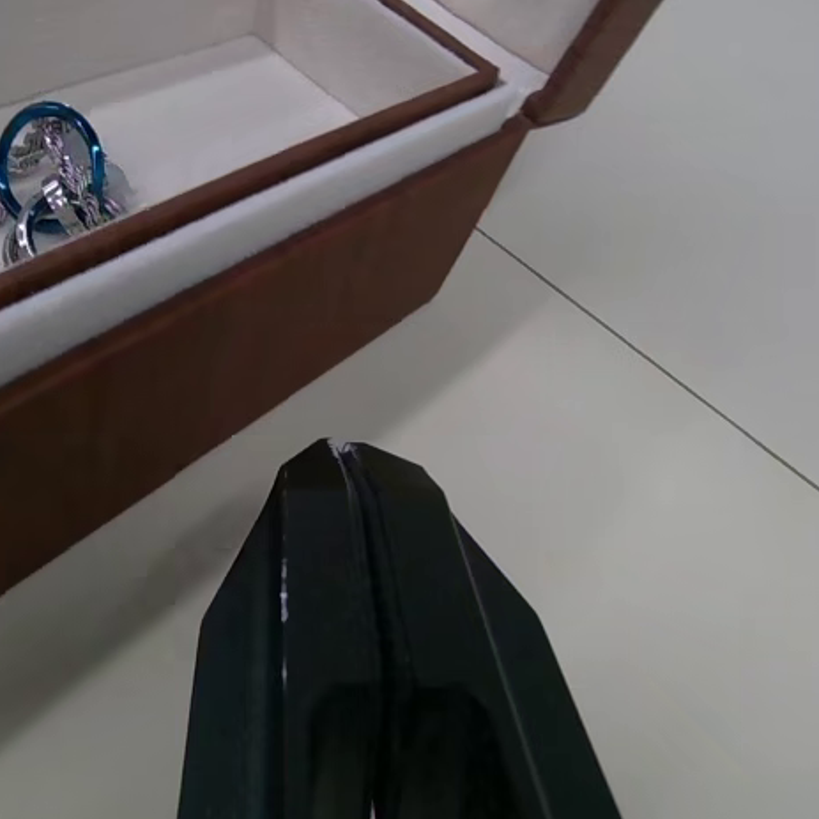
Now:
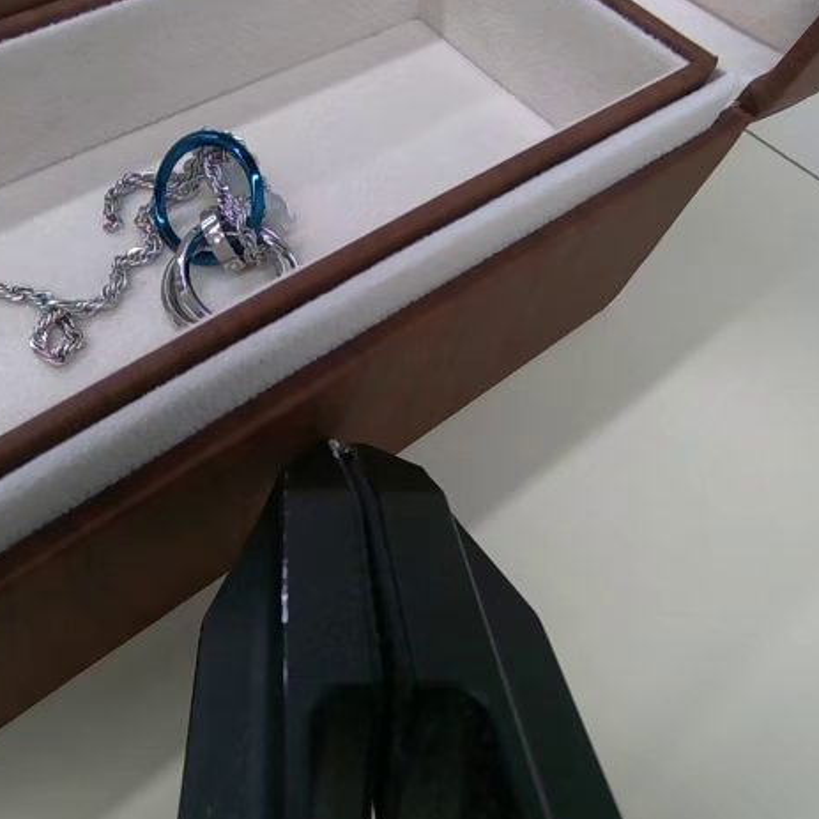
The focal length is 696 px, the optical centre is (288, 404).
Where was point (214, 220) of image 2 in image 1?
[57, 185]
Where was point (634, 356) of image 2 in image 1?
[432, 321]
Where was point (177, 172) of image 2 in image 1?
[18, 145]
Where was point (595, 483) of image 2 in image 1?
[412, 420]
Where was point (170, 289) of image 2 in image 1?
[13, 254]
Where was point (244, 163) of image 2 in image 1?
[85, 134]
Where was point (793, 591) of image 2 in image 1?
[569, 493]
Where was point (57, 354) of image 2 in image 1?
out of view
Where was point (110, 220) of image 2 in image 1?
out of view
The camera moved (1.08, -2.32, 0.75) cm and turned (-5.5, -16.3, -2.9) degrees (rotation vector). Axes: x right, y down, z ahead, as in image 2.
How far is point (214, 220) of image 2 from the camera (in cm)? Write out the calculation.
Same point in image 1: (57, 185)
Lens distortion: small
Corrected for the turn = (57, 185) rotated by (5.5, 16.3, 2.9) degrees = (271, 115)
Disparity in y = 115 - 220 = -105 px
Pixels from centre = 115 - 404 = -289 px
Depth = (focal length * move down - pixels from centre * move ahead) / disparity = (696 * (-2.32) - (-289) * 0.75) / (-105) = (-1614.72 - (-216.75)) / (-105) = -1397.97 / (-105) = 13.3 cm
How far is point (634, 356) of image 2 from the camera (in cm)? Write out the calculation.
Same point in image 1: (432, 321)
Lens distortion: small
Corrected for the turn = (432, 321) rotated by (5.5, 16.3, 2.9) degrees = (669, 252)
Disparity in y = 252 - 356 = -104 px
Pixels from centre = 252 - 404 = -152 px
Depth = (focal length * move down - pixels from centre * move ahead) / disparity = (696 * (-2.32) - (-152) * 0.75) / (-104) = (-1614.72 - (-114)) / (-104) = -1500.72 / (-104) = 14.4 cm
